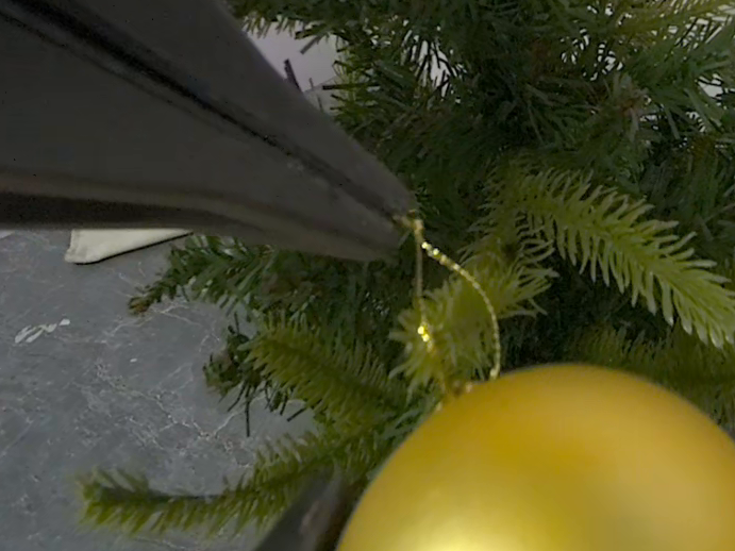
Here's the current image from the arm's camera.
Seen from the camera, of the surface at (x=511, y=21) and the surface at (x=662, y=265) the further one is the surface at (x=511, y=21).
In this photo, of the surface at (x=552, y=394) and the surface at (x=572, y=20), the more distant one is the surface at (x=572, y=20).
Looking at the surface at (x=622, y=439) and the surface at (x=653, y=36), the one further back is the surface at (x=653, y=36).
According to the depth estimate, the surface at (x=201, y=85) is 9.4 cm from the camera.
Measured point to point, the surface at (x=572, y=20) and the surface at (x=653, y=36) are 4.4 cm apart.
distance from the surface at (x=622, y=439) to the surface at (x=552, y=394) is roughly 0.9 cm
